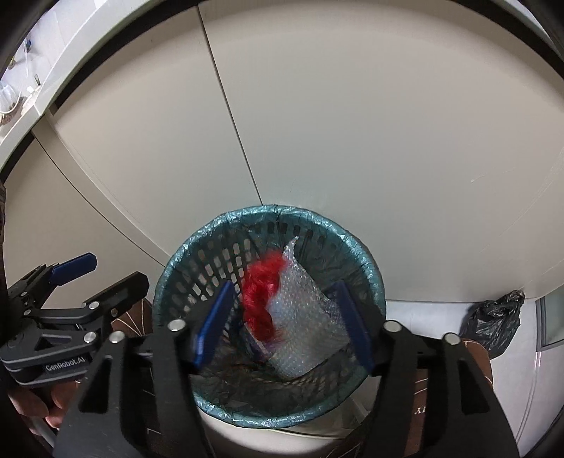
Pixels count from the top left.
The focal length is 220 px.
Determine whether the spot at (373, 210) is located at a distance greater than 20 inches from the camera.
No
How do the spot at (126, 92) and the spot at (113, 326) compare, which is closer to the camera? Answer in a sentence.
The spot at (126, 92) is the nearer one.
Of the spot at (472, 196) and the spot at (162, 73), is the latter farther from the camera?
No
Estimate how far from the lens the lined wastebasket at pixel (366, 260) is. [inches] Tell me briefly.
Around 9.3 inches.
